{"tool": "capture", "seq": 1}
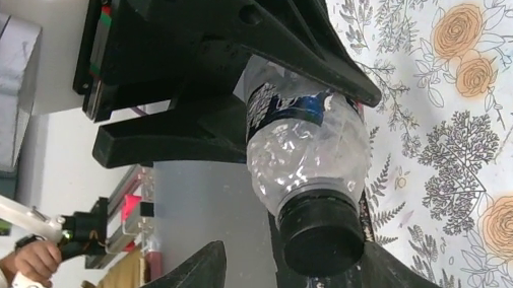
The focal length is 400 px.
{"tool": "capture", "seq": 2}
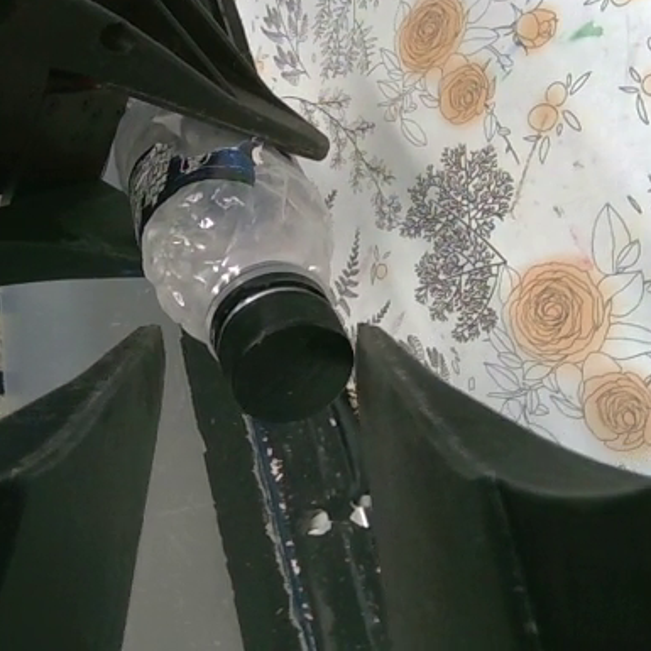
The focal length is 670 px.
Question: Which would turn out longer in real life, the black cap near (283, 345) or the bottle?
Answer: bottle

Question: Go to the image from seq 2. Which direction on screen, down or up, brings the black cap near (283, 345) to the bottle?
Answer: up

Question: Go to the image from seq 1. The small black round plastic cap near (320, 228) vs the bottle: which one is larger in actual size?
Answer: bottle

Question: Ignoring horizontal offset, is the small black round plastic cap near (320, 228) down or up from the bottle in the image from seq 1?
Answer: down

